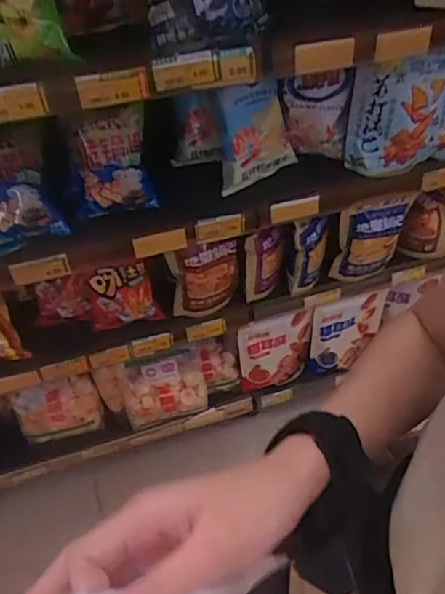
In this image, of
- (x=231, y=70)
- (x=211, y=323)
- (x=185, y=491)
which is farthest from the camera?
(x=211, y=323)

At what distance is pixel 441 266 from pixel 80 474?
3.180 feet

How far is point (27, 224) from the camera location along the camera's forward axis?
0.82 metres

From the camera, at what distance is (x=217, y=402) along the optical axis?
1.27 meters

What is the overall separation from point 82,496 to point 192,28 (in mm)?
1011

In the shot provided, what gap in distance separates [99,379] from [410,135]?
31.60 inches

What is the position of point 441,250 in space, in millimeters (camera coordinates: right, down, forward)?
(497, -106, 1192)

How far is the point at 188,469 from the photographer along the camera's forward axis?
1.30m

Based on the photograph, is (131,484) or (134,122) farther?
(131,484)

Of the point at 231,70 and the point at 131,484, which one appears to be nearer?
the point at 231,70

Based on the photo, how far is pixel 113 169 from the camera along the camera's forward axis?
0.85 m

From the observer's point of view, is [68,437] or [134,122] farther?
[68,437]

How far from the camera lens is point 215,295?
3.524 feet

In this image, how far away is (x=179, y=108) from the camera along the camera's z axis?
87.6 centimetres

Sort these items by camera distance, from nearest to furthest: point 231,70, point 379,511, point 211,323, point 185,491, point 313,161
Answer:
1. point 185,491
2. point 379,511
3. point 231,70
4. point 313,161
5. point 211,323

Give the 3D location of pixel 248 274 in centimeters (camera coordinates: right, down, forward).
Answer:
(5.3, -4.5, 107.5)

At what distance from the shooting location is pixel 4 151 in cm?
80.4

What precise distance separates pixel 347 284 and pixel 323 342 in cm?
16.0

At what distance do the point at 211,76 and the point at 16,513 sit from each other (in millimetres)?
1021

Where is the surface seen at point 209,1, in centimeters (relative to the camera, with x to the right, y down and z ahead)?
(-1.5, -37.4, 70.5)

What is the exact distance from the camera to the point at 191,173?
3.277 feet

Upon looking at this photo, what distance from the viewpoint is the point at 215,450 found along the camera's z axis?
4.290ft

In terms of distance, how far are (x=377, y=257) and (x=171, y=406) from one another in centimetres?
55.6
